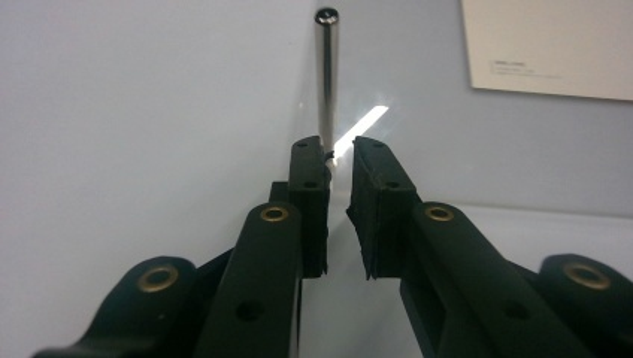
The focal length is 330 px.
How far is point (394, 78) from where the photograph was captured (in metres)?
0.17

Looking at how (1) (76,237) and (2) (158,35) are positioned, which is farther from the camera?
(2) (158,35)

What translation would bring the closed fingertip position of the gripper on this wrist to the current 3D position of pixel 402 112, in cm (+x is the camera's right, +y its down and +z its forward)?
(3.8, -2.9, 5.4)

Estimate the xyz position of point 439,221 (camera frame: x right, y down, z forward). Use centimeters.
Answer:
(2.8, 1.0, 7.4)

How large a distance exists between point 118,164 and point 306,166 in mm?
103

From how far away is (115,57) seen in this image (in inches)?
7.05

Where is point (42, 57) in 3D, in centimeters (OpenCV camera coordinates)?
(-15.3, -6.8, 17.9)

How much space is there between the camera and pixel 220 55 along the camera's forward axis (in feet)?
0.58

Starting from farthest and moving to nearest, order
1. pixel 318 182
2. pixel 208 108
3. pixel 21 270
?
pixel 208 108 → pixel 21 270 → pixel 318 182

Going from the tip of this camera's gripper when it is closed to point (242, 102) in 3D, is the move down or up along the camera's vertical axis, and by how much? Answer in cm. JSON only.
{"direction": "up", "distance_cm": 3.4}

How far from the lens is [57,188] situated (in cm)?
14.2

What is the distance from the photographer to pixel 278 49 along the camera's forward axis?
17.9 cm

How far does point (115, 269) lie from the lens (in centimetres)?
12.5

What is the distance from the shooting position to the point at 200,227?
13.3 cm

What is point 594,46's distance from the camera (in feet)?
0.57

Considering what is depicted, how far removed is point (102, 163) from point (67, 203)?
0.87 inches

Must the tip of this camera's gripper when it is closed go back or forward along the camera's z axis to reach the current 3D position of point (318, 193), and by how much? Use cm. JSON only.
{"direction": "back", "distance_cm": 2.4}

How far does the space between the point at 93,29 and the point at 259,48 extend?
0.10 m

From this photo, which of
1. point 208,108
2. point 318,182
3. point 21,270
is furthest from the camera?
point 208,108

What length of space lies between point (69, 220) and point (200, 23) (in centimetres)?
12.8

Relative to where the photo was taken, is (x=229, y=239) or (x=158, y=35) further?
(x=158, y=35)

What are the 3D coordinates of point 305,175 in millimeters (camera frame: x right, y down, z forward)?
(-3, -1, 90)

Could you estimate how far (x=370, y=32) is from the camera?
0.19 m

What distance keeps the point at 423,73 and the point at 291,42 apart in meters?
0.07

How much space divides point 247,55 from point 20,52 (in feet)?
0.42

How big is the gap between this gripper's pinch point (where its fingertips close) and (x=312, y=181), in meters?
0.02

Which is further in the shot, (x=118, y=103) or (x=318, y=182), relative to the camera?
(x=118, y=103)
